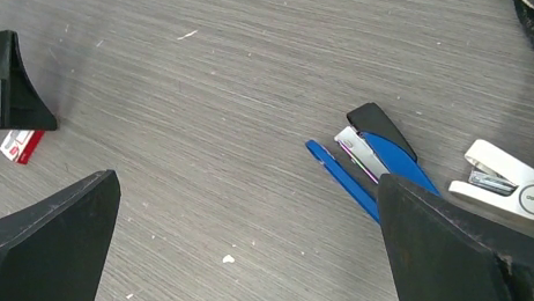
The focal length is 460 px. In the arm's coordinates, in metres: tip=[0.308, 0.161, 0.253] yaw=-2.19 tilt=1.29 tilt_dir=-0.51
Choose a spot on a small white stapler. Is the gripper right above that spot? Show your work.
Small white stapler: at (496, 183)
Spot straight below the gripper: (363, 258)
Offset right in the picture ≈ 0.101 m
Offset up in the picture ≈ 0.044 m
Picture right, in the arm's axes = (cos(yaw), sin(yaw)) = (cos(-2.19), sin(-2.19)) = (-0.580, -0.814)
Picture up, in the arm's axes = (-sin(yaw), cos(yaw)) = (0.814, -0.580)
Move = offset right · picture right + offset up · picture up = 0.101 · (-0.580, -0.814) + 0.044 · (0.814, -0.580) = (-0.023, -0.108) m
Target = tip + move = (0.308, 0.161) + (-0.023, -0.108) = (0.285, 0.053) m
Length of the move = √((-0.023)² + (-0.108)²) = 0.110 m
Lined up (within 0.02 m)? 0.110 ≥ 0.02, so no
